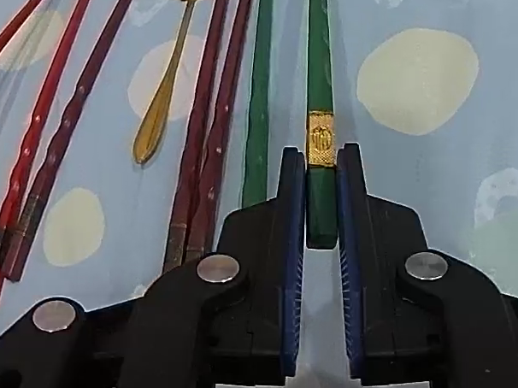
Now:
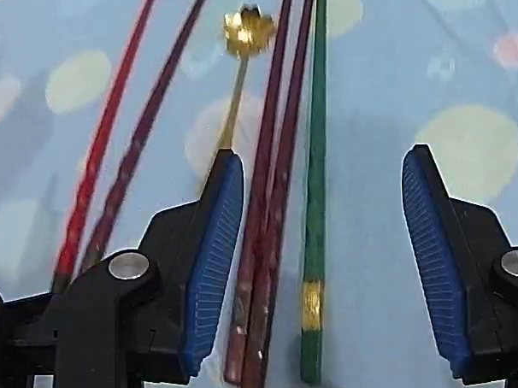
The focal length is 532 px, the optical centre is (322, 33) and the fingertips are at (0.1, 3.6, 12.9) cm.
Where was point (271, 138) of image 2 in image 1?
[213, 72]
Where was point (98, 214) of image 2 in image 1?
[41, 162]
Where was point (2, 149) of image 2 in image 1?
out of view
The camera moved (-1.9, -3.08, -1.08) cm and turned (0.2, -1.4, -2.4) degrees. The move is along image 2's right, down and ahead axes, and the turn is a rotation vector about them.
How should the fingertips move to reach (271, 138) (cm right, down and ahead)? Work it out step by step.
In image 1: (213, 72)
Lens distortion: small
Without the rotation = (213, 72) rotated by (-0.2, 1.4, 2.4) degrees = (225, 69)
Disparity in y = 69 − 138 = -69 px
Pixels from centre = 69 − 33 = 36 px
Depth = (focal length × move down − pixels from centre × move ahead) / disparity = (532 × (-3.08) − 36 × (-1.08)) / (-69) = (-1638.56 − (-38.88)) / (-69) = -1599.68 / (-69) = 23.2 cm
Right of the camera = (x − centre x) × depth / focal length = (271 − 322) × 23.2 / 532 = -2.2 cm
Down from the camera = (y − centre y) × depth / focal length = (138 − 33) × 23.2 / 532 = 4.6 cm
From the fingertips = (right, down, depth) − fingertips = (-2.2, 4.6, 23.2) − (0.1, 3.6, 12.9) = (-2.3, 1.0, 10.3) cm
Is that point where the fingertips would close? no
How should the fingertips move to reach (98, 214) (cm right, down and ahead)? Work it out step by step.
In image 1: (41, 162)
Lens distortion: too large to triangulate
Depth ≈ 22.8 cm
Right of the camera ≈ -10.7 cm
Down from the camera ≈ 8.6 cm
From the fingertips = (right, down, depth) − fingertips = (-10.7, 8.6, 22.8) − (0.1, 3.6, 12.9) = (-10.8, 5.0, 9.9) cm
Is that point where the fingertips would close? no
